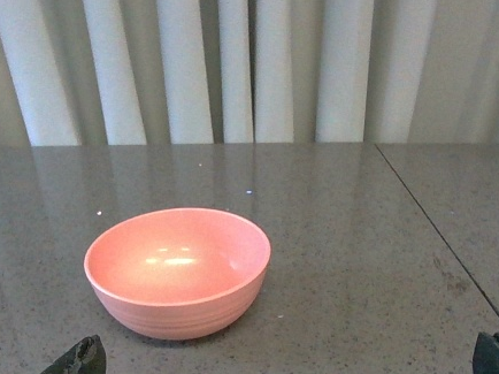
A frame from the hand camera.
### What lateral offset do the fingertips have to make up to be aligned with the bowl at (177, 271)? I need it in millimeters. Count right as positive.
-60

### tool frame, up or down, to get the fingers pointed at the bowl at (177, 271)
down

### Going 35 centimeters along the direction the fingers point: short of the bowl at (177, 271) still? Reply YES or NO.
NO

